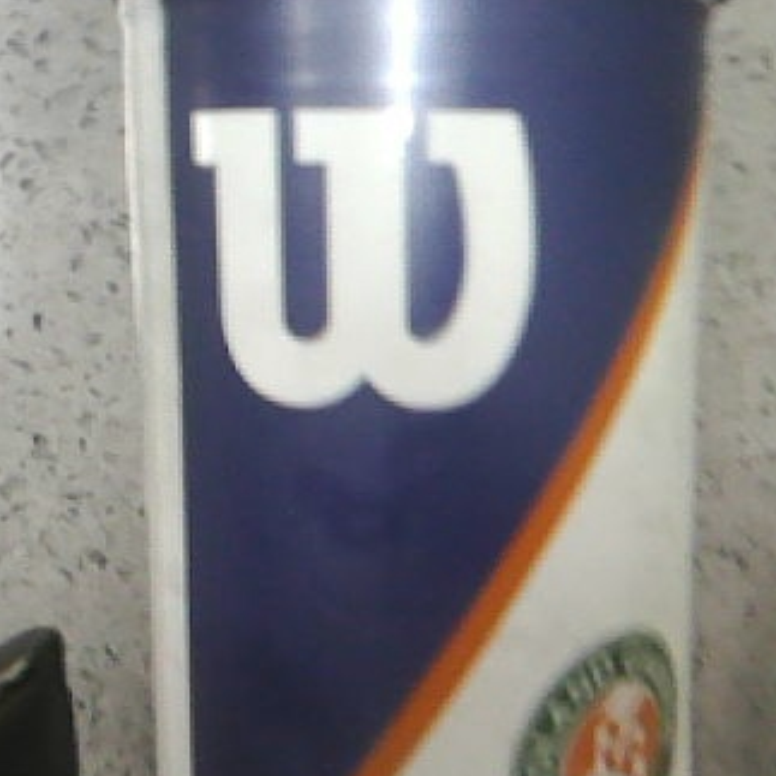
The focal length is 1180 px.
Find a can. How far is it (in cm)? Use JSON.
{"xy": [419, 56], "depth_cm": 11.4}
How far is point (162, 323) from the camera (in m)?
0.132
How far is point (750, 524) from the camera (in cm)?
21.7
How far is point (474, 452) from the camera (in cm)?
12.2
